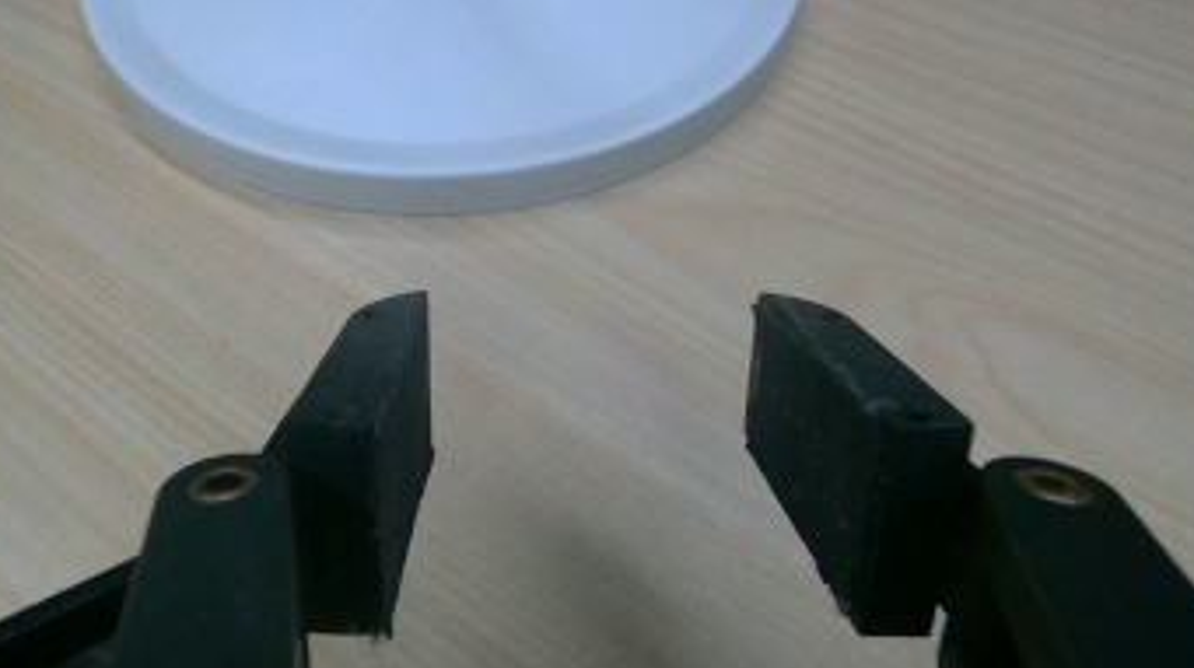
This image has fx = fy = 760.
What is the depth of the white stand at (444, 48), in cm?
19.5
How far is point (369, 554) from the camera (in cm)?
7.2
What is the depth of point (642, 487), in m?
0.142
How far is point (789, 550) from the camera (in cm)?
13.6
